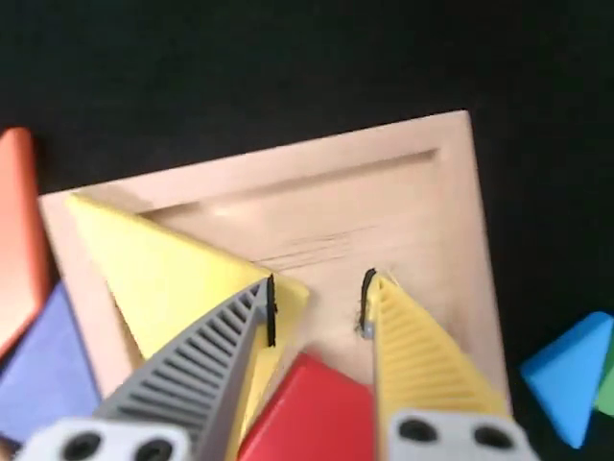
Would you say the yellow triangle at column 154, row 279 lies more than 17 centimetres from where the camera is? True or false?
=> false
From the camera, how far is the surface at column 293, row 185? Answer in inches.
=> about 4.9 inches
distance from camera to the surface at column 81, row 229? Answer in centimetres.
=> about 11.5 centimetres
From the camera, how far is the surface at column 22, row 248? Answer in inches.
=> about 4.6 inches
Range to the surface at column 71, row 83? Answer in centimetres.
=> about 11.5 centimetres
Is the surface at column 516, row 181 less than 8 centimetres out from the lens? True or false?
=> false
